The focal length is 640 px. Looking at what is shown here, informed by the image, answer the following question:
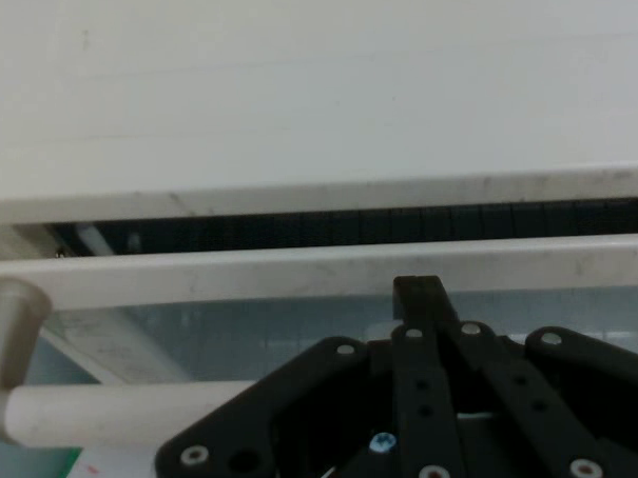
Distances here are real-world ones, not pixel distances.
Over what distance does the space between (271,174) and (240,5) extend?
0.256ft

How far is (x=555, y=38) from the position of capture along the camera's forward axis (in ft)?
0.685

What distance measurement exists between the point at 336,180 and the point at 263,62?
5.7 centimetres

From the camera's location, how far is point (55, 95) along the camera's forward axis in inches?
8.63

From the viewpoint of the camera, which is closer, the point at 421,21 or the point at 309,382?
the point at 309,382

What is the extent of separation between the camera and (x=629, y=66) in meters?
0.200

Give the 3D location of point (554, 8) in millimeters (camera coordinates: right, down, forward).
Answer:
(79, -78, 216)

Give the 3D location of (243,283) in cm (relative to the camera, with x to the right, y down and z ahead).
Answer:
(-2.5, 1.5, 21.0)

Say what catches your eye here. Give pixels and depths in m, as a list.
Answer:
- door handle (94, 413): 0.182 m

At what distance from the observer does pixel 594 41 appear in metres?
0.206

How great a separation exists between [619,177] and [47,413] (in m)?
0.176

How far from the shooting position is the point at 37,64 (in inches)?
8.97

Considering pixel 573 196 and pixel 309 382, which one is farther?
pixel 573 196

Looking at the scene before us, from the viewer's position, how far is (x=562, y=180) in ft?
0.610

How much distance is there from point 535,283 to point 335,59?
9.9cm

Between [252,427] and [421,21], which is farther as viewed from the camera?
[421,21]

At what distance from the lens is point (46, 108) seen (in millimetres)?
216

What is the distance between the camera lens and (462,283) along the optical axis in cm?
20.5
